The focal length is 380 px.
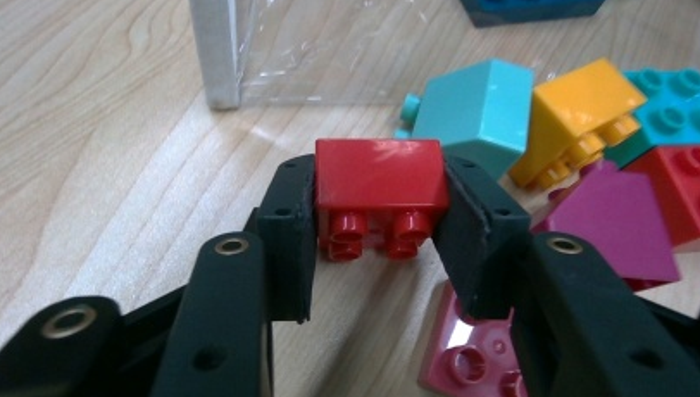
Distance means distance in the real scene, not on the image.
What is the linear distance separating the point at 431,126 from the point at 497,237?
5.2 cm

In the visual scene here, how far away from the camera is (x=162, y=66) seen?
0.458 feet

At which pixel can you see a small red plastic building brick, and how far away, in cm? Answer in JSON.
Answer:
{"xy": [380, 195], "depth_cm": 8.6}

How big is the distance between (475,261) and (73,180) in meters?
0.120

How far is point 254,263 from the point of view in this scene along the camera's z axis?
66 millimetres

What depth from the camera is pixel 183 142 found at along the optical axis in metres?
0.126

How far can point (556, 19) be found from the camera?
172mm

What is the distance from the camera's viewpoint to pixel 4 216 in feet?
0.360

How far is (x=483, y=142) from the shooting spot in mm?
100

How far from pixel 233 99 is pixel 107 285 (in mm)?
69

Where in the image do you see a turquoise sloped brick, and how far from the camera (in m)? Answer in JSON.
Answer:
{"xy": [480, 113], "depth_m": 0.103}

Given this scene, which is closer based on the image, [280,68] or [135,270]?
[135,270]

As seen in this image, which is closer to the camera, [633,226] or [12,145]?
[633,226]

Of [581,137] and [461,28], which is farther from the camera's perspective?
[461,28]

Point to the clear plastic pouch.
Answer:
[333,47]

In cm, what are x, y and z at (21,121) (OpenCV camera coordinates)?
(-10.8, -2.5, 12.4)

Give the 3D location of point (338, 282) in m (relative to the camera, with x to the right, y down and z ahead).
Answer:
(-0.003, 0.025, 0.110)

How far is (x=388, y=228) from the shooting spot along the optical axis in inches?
3.69

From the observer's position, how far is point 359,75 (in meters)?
0.146

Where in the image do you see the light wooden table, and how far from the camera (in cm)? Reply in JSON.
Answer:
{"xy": [100, 125], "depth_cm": 12.6}
